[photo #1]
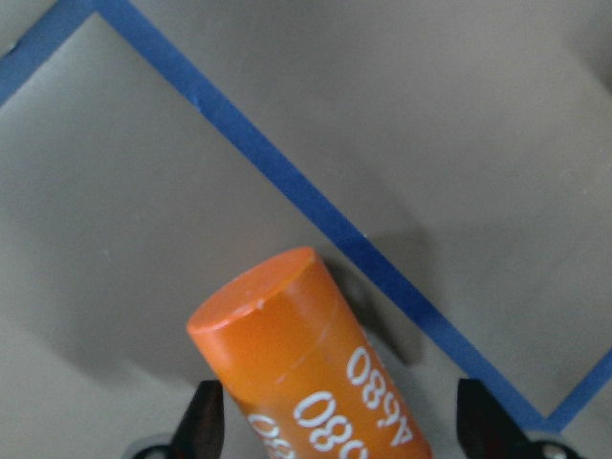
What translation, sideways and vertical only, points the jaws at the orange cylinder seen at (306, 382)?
left by 13 millimeters, then up by 21 millimeters
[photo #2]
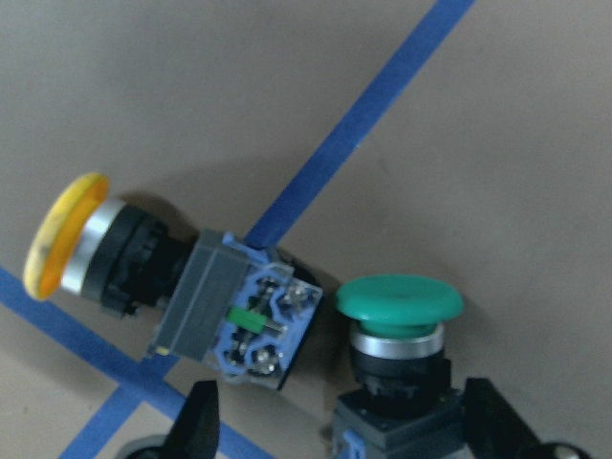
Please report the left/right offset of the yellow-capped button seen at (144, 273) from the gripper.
left by 57 millimeters
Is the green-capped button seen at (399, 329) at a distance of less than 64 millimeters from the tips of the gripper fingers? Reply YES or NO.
YES
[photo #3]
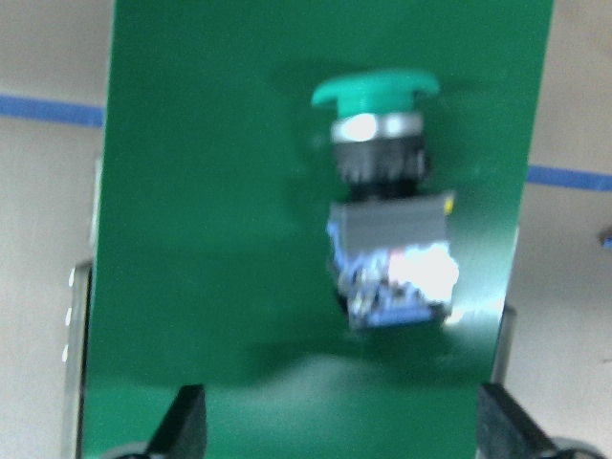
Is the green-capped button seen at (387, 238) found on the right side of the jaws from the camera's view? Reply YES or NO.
YES
